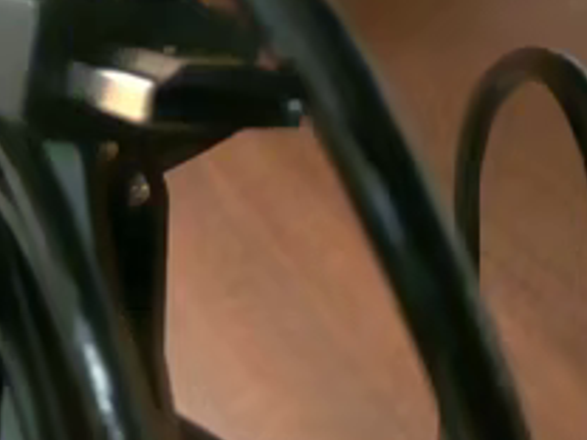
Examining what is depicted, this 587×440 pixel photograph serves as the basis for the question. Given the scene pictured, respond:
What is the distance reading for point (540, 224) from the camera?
0.632 metres

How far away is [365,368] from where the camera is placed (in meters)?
0.590

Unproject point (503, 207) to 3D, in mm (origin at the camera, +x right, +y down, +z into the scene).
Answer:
(148, -10, 650)

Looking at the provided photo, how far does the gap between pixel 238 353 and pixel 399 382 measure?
113 millimetres

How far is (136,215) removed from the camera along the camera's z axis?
7.32 inches

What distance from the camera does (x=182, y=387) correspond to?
0.617m

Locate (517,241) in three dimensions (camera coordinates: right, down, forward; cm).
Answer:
(15.1, 1.3, 62.4)

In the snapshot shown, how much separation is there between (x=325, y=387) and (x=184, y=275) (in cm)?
15.4

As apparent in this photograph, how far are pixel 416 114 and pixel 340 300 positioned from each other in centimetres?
19.0

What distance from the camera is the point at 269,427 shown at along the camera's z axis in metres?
0.579

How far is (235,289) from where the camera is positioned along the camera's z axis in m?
0.663

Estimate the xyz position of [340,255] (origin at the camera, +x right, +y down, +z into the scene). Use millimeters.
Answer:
(33, 24, 659)

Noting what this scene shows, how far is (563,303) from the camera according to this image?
0.583 metres

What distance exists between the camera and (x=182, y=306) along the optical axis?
667 millimetres

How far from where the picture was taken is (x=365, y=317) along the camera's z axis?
2.020ft
